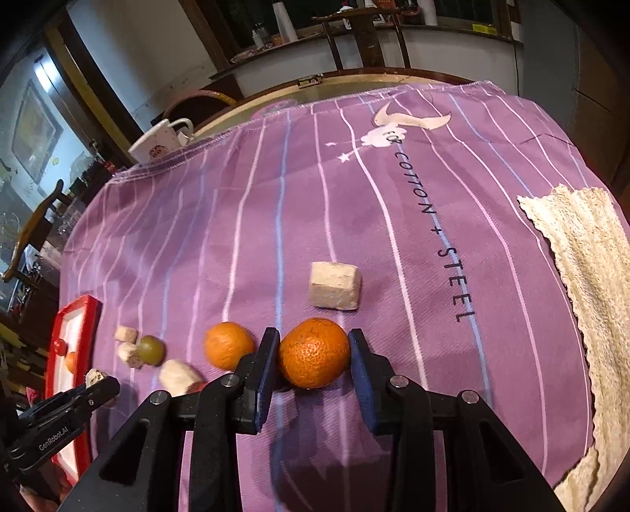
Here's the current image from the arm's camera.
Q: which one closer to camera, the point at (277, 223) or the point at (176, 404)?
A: the point at (176, 404)
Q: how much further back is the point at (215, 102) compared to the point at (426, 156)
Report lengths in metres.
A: 1.003 metres
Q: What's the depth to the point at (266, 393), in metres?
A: 0.080 metres
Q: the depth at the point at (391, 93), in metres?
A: 0.305 metres
